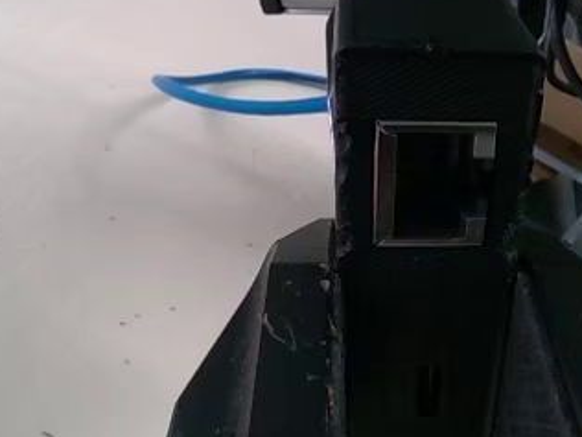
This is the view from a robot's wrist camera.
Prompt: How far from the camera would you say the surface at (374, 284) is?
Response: 8.1 cm.

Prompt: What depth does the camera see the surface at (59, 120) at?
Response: 28.8 cm.

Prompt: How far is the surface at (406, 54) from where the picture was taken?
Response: 7.3 cm.

